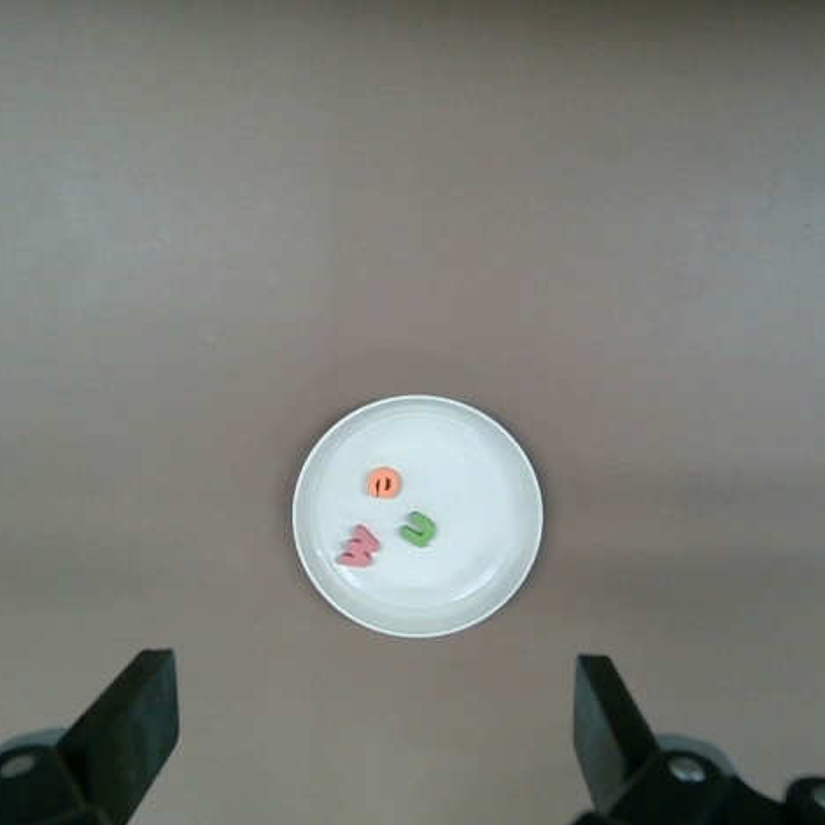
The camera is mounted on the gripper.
Query: the plate at (416, 477), width
Result: roughly 19.8 cm
Query: What's the depth of the plate at (416, 477) in this frame?
Result: roughly 55.2 cm
